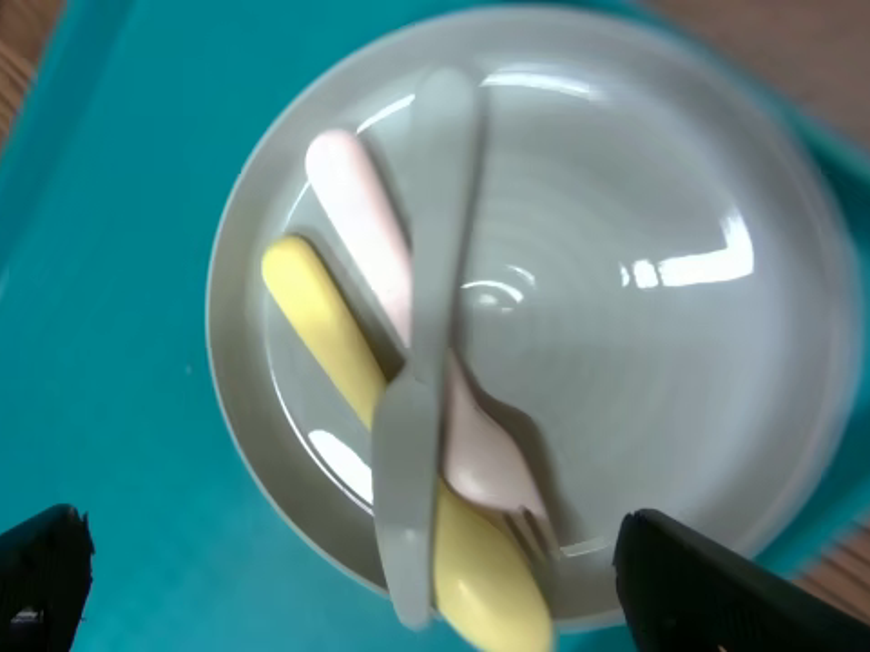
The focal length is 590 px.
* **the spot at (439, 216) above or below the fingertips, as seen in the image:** Above.
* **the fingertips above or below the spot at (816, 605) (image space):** Above.
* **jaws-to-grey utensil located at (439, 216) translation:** Right: 3 cm, then up: 2 cm, then forward: 12 cm.
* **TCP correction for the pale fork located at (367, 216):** Right: 0 cm, then up: 2 cm.
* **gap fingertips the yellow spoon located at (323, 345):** 11 cm.
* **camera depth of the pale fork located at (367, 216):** 19 cm.
